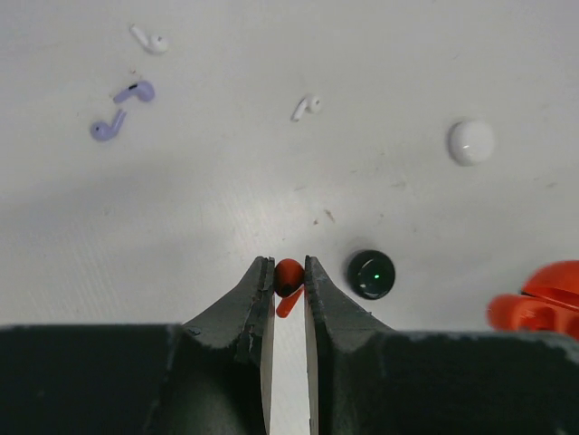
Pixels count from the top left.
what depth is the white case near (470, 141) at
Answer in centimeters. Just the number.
37.5
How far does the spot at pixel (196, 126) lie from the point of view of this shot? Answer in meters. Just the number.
0.314
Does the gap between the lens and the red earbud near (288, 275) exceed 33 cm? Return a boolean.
False
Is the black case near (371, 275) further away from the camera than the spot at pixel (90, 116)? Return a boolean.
True
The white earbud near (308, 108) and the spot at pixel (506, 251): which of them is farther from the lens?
spot at pixel (506, 251)
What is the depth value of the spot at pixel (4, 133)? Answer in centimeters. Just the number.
27.4
